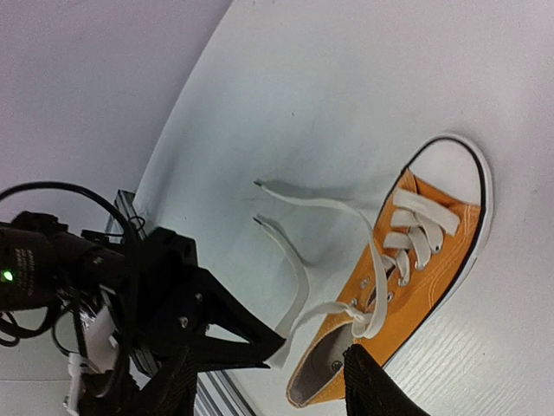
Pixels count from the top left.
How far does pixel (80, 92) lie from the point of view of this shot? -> 478mm
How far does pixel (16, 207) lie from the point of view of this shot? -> 500mm
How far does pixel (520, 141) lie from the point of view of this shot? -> 183mm
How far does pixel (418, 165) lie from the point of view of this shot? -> 205mm
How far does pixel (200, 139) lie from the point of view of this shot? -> 494mm
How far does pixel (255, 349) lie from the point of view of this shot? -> 165mm
